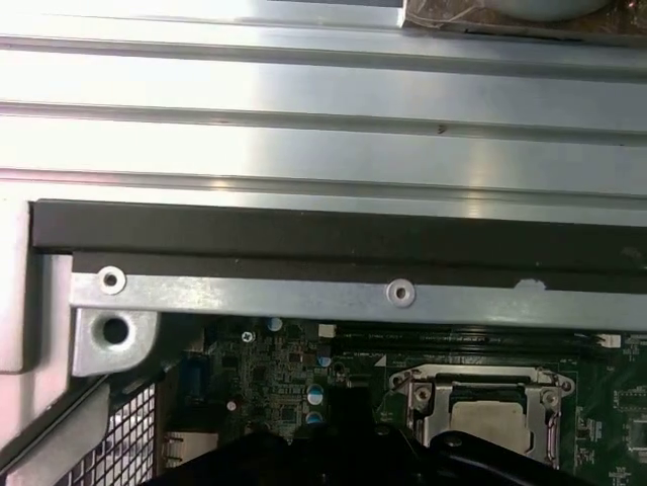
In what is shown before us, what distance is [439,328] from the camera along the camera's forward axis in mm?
216

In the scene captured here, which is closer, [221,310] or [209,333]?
[221,310]

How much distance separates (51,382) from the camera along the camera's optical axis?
0.07 metres

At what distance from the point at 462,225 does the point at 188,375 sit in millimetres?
179

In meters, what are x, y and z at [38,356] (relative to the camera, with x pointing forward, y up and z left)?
(0.070, -0.019, 0.050)

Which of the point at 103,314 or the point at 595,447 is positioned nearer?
the point at 103,314

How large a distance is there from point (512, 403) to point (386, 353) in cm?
7.1

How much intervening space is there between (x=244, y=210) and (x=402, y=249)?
28mm

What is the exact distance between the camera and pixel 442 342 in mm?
218

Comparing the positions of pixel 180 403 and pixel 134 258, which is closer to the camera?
pixel 134 258

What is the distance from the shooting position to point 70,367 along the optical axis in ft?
0.23

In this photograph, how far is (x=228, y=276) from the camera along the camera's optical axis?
6.9 centimetres

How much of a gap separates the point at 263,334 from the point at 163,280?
0.15 meters

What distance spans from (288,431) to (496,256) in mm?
182

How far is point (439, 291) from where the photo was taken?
0.07 metres

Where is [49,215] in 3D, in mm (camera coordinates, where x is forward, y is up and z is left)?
(67, 5, 46)

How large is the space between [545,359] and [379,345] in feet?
0.30

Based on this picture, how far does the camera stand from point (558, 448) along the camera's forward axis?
215mm

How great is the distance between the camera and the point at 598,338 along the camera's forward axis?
0.21 meters

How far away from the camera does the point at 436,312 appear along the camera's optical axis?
0.229ft

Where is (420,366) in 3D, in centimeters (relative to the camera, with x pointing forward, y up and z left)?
(21.7, -6.4, -5.4)
